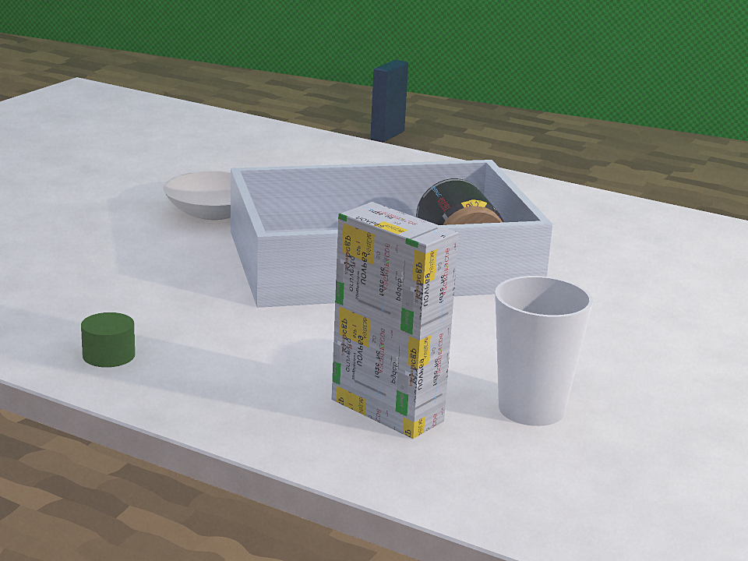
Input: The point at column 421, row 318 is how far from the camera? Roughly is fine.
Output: Around 103 cm.
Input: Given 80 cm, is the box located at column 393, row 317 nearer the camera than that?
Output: No.
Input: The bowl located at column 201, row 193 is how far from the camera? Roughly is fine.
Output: Around 154 cm.
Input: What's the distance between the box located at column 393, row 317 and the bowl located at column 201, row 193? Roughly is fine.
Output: Around 56 cm.
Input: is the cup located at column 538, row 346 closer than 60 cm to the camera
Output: No.
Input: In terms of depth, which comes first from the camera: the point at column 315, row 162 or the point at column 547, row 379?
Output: The point at column 547, row 379.
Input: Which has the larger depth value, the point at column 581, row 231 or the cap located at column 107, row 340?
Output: The point at column 581, row 231.
